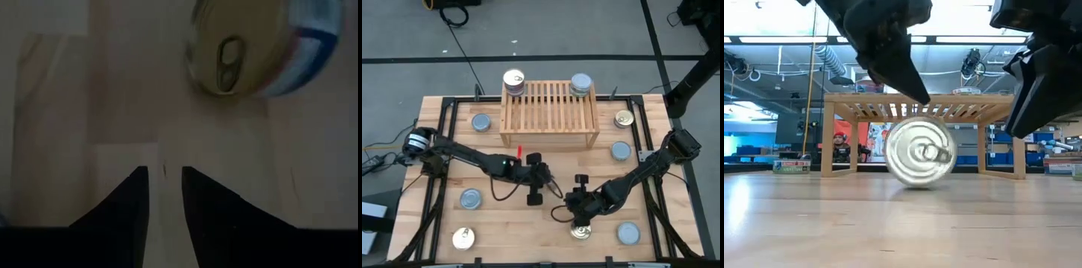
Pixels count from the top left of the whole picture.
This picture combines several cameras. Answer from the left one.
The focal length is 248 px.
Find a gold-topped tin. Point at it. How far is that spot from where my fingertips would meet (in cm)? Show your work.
Where the fingertips would meet: at (167, 174), depth ≈ 10.9 cm
Gold-topped tin: at (256, 47), depth ≈ 13.2 cm
Forward = object depth - fingertip depth = 13.2 - 10.9 = 2.3 cm
Right of the fingertips ≈ 5.1 cm
Down from the fingertips ≈ -6.4 cm
Distance = √(forward² + right² + down²) = √(2.3² + 5.1² + (-6.4)²) = 8.5 cm
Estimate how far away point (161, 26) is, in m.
0.193
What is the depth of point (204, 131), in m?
0.181
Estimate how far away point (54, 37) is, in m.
0.174
